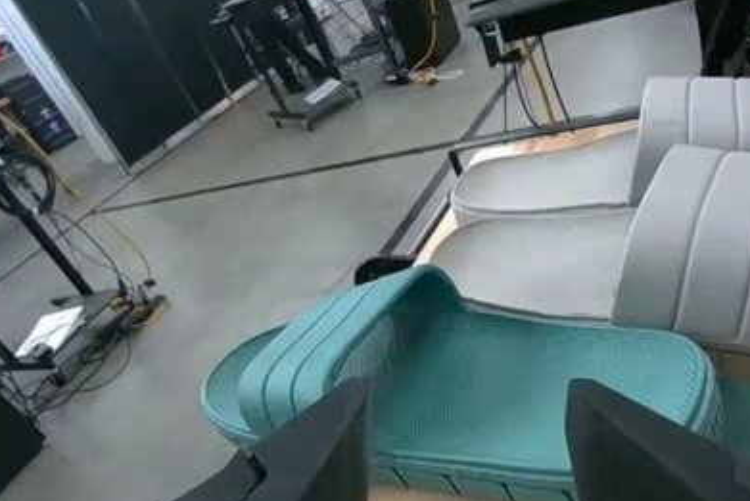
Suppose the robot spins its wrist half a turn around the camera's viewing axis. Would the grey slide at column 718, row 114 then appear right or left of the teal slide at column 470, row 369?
left
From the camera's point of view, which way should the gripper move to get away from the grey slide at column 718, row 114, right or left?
left
